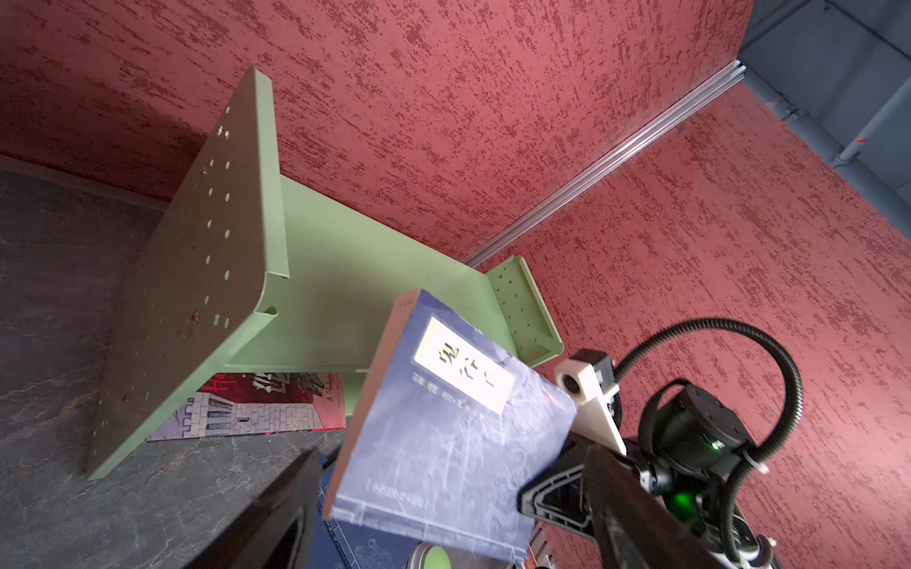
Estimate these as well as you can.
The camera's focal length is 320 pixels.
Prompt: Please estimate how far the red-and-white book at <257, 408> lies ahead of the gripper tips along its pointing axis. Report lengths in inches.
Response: 7.3 inches

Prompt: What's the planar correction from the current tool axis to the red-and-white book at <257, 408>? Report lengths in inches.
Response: 8.2 inches left, then 7.1 inches down

